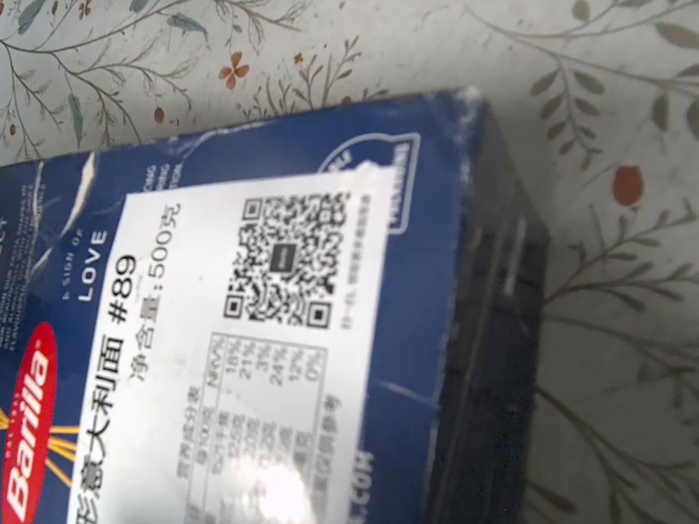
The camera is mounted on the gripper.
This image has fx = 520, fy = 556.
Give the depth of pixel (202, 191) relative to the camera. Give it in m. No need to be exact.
0.10 m
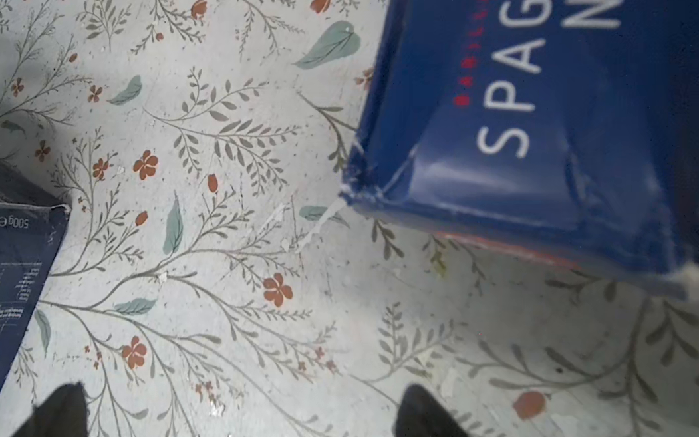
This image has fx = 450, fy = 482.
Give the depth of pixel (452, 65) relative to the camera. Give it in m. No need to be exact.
0.10 m
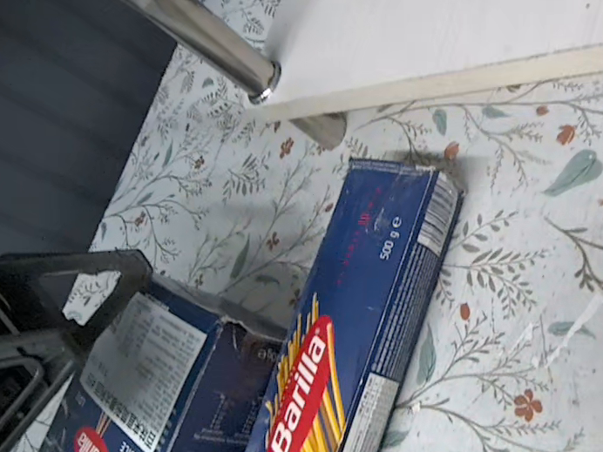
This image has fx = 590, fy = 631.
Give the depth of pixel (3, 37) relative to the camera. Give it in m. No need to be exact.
0.72 m
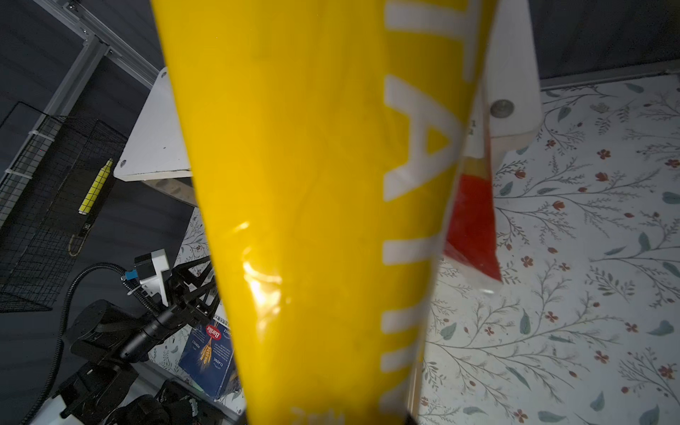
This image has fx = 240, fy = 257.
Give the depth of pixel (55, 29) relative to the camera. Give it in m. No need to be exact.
0.55 m
